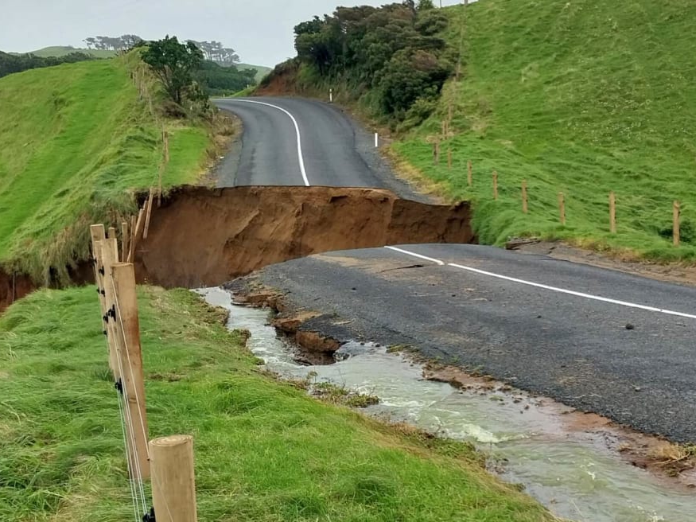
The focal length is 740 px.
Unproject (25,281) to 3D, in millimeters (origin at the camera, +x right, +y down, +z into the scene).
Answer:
(-9985, 629, 22840)

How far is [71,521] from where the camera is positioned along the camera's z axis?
4.23m

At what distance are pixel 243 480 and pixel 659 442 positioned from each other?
352 centimetres

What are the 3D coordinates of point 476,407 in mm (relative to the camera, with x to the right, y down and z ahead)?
(1293, 1473, 7383)

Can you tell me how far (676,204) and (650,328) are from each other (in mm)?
7136

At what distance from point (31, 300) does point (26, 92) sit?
1321 inches

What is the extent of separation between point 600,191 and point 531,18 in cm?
2141

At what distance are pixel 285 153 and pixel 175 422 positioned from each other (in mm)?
22939

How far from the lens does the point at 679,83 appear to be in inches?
1225

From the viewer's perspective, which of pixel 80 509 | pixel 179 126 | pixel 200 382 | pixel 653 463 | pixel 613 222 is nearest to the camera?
pixel 80 509

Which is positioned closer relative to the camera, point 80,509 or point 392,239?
point 80,509

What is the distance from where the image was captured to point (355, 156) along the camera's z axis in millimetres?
27953

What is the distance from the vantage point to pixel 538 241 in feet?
54.6

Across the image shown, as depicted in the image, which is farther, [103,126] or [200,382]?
[103,126]

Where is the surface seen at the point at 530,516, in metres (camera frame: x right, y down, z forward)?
(1.23, 1.72, 4.97)

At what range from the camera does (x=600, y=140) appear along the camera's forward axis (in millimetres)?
27974

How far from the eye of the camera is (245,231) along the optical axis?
21.6 m

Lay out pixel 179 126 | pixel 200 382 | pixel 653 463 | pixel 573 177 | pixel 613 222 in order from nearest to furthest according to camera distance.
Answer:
pixel 653 463 < pixel 200 382 < pixel 613 222 < pixel 573 177 < pixel 179 126

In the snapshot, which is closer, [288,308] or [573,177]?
[288,308]

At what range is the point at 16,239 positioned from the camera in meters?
24.9

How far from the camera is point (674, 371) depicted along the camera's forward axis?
293 inches

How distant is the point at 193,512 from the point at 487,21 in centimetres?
4381

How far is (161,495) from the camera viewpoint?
280 centimetres
